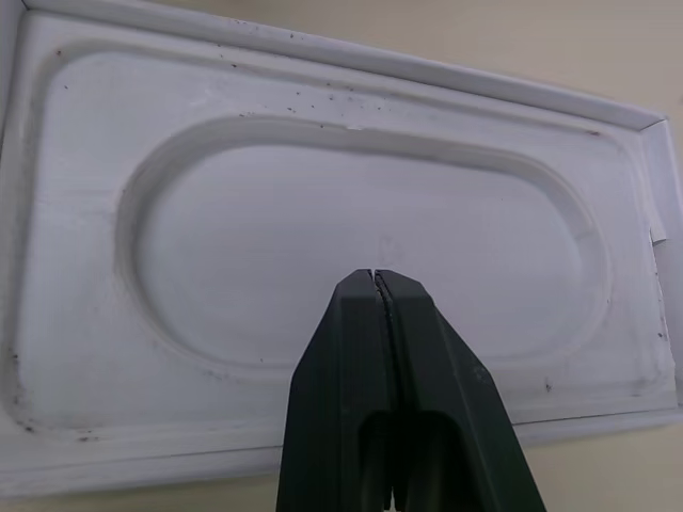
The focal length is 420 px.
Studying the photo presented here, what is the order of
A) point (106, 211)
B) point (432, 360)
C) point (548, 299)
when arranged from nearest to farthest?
point (432, 360) < point (106, 211) < point (548, 299)

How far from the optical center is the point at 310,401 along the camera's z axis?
2.46 inches

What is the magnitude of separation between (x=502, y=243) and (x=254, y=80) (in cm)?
8.3

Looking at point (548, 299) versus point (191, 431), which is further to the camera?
point (548, 299)

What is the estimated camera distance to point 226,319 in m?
0.095

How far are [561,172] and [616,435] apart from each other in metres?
0.080

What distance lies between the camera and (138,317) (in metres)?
0.088

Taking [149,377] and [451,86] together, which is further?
[451,86]

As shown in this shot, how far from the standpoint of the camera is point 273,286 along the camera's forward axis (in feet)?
0.329

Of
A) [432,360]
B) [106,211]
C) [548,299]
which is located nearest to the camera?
[432,360]

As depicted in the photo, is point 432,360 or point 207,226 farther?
point 207,226

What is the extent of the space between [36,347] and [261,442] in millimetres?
48

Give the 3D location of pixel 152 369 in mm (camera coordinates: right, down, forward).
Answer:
(-38, 23, 86)

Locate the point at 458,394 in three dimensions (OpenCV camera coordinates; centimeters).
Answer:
(1.8, 2.0, 6.1)

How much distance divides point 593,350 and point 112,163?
0.138 metres

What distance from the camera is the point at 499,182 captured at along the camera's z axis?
0.429 ft

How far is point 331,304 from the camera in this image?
0.255 feet

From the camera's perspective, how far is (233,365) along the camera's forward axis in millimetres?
92

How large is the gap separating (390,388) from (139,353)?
54 millimetres

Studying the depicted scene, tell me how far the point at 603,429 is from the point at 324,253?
90mm

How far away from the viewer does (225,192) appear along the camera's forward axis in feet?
0.335

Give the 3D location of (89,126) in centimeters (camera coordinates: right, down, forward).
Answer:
(-5.6, -2.9, 9.4)

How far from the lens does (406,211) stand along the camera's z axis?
117mm
